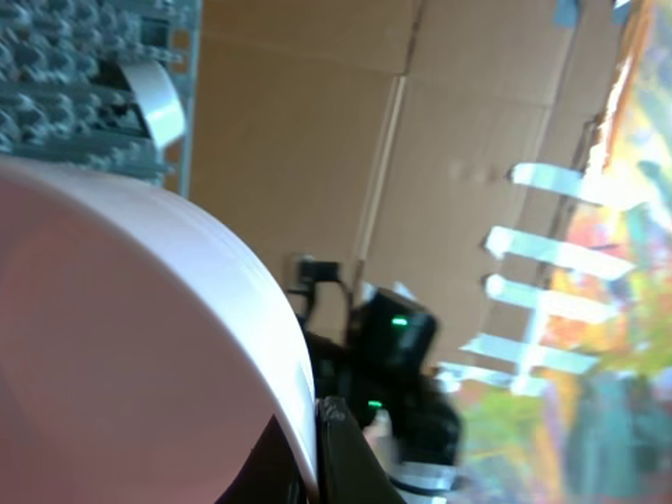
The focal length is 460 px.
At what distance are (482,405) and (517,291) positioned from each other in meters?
0.296

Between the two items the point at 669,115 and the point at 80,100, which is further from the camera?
the point at 669,115

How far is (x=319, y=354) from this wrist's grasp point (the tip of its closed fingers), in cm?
34.3

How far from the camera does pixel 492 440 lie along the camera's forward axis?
114.7 centimetres

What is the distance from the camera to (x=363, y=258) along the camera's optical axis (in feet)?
3.228

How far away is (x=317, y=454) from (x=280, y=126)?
0.873 meters

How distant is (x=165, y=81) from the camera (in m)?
0.536

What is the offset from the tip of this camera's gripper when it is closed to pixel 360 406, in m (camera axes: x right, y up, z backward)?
(0.028, -0.113, -0.338)

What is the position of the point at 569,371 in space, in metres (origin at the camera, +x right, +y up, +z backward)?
(0.555, -0.286, -1.108)

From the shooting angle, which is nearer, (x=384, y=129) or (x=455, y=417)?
(x=455, y=417)

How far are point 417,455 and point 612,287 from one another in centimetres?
83.8

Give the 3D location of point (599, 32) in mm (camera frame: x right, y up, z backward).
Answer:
(509, 424, -898)

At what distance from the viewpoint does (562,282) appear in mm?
1042

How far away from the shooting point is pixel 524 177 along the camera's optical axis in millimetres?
968

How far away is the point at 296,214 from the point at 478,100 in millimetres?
429

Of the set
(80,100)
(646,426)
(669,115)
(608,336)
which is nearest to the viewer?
(80,100)

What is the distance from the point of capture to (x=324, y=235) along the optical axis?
96.1 centimetres

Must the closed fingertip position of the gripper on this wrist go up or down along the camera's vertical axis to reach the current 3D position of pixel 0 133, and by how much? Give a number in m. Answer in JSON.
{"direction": "up", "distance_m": 0.135}

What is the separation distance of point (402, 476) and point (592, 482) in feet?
3.426

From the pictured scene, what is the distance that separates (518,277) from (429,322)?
2.195ft

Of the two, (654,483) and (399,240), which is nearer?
(399,240)

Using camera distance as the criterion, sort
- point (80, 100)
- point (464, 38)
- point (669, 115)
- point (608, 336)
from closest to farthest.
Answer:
point (80, 100), point (464, 38), point (669, 115), point (608, 336)

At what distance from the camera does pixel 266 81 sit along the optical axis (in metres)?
0.868

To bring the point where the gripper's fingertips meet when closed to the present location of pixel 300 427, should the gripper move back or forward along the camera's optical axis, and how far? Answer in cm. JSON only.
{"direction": "back", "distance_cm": 2.7}

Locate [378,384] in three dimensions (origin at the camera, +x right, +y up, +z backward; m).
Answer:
(0.040, -0.127, -0.440)

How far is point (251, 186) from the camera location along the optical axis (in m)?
0.916

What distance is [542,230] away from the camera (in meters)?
1.004
